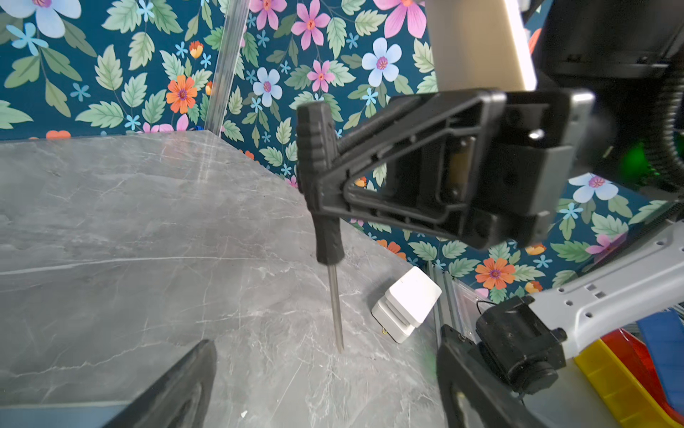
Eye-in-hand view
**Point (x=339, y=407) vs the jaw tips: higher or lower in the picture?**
lower

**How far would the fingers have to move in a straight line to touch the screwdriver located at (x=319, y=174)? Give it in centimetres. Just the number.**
6.9

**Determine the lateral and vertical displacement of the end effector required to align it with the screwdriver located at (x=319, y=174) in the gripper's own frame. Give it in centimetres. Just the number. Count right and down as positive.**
[-0.4, -5.6]

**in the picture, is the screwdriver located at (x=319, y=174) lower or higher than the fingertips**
higher

